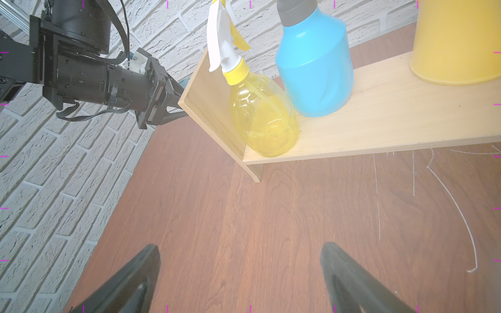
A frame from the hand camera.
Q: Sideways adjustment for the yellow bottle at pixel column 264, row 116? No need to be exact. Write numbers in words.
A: right: three centimetres
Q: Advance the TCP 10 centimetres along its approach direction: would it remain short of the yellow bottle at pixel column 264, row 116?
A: yes
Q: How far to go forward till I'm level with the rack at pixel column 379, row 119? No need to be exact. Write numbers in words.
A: seventeen centimetres
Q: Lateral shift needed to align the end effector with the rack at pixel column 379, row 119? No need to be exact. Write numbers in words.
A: right: eighteen centimetres
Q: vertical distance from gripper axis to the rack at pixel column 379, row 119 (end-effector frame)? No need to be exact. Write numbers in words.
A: up: two centimetres
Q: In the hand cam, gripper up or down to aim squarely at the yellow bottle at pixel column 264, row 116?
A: up
